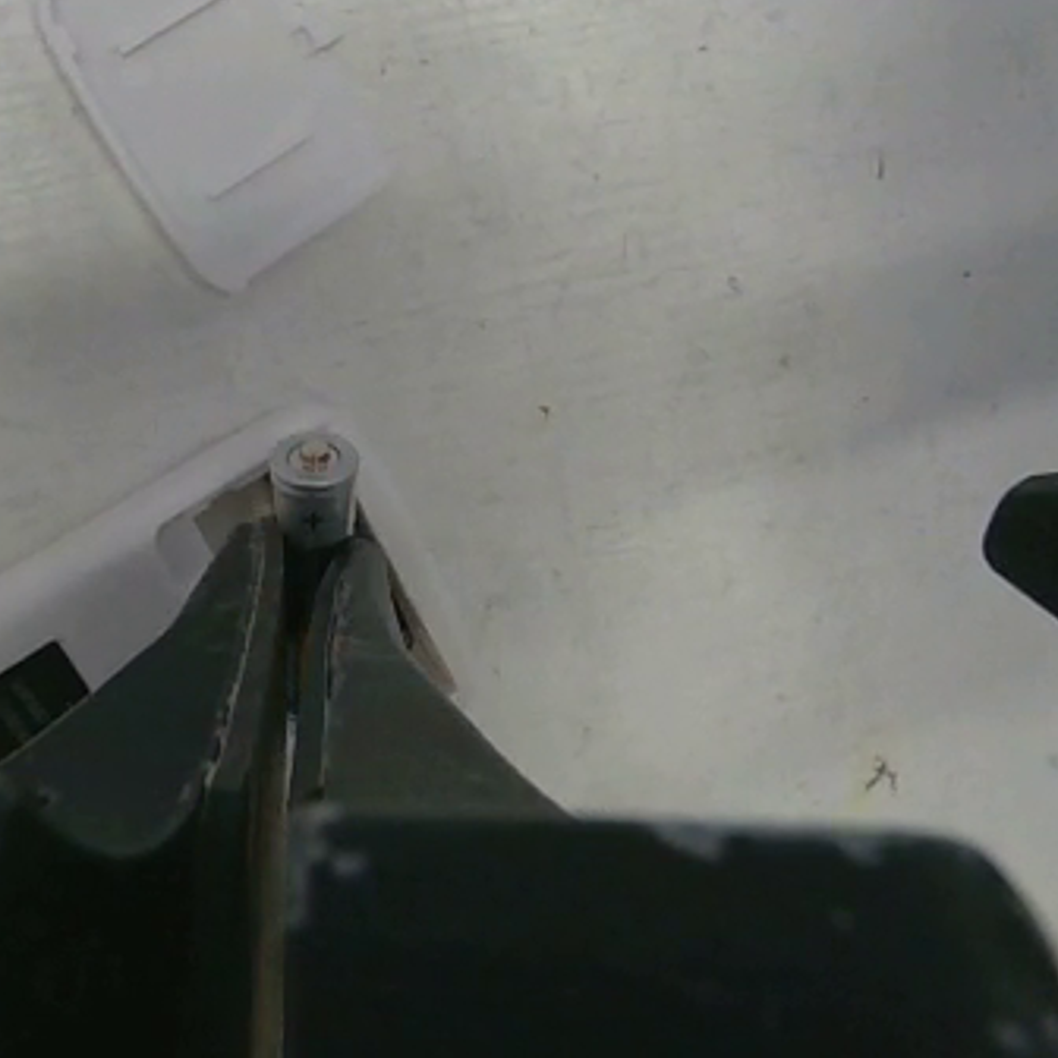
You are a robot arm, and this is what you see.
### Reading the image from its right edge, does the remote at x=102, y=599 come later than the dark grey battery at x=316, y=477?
Yes

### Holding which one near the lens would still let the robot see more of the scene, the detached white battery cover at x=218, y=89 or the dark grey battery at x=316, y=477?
The dark grey battery

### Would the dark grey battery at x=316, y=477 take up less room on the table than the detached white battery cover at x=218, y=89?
Yes

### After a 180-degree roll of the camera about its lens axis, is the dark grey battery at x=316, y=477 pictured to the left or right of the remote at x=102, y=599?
Left

